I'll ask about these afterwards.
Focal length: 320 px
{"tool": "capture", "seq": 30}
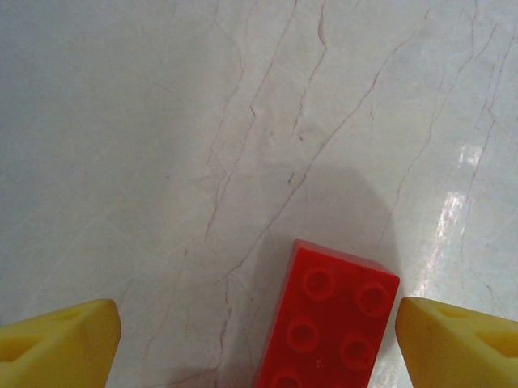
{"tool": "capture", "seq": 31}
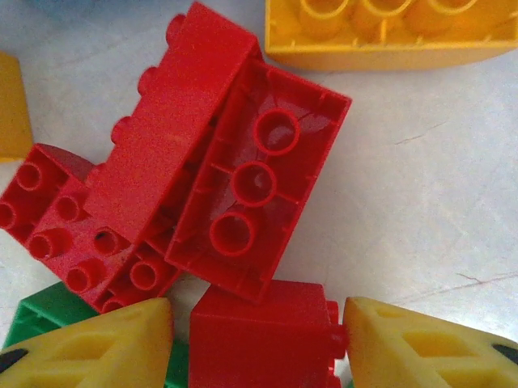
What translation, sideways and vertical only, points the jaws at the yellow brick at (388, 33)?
right by 3.6 centimetres; up by 7.4 centimetres
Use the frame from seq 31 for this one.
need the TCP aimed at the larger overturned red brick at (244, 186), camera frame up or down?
up
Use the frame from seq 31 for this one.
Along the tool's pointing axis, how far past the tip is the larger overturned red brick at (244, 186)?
1.5 centimetres
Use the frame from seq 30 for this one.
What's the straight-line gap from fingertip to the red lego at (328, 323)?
2.1 centimetres
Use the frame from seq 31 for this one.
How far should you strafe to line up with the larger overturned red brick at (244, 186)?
left by 0.4 centimetres
